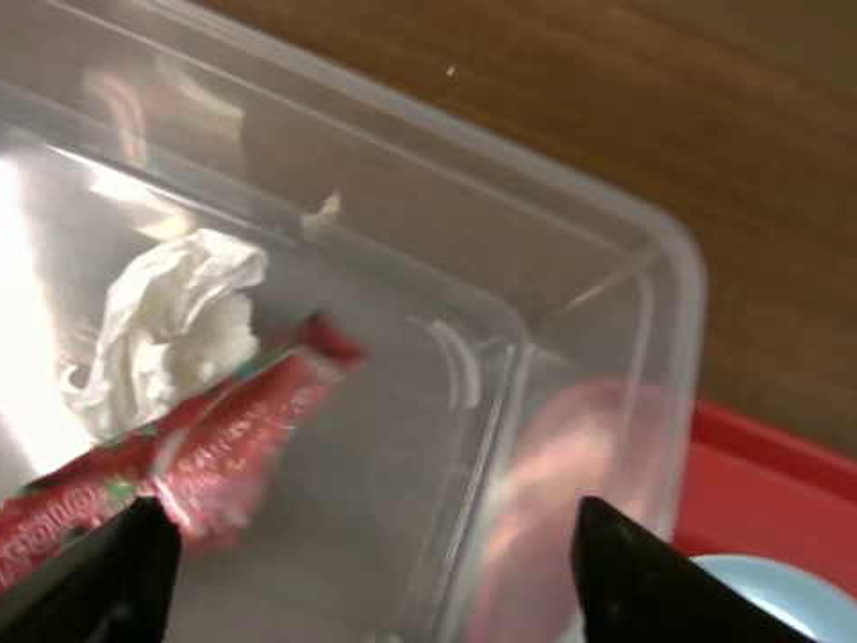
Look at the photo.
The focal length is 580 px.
Q1. Sliding a ruler held flat across the picture from its bottom edge upward, which of the red wrapper at (199, 456) or the white tissue at (179, 340) does the ruler reach first?
a: the white tissue b: the red wrapper
A1. b

Q2. Turning the camera which way, right or left, would succeed in moving the white tissue at (179, 340) toward the centre of the frame?
a: right b: left
A2. b

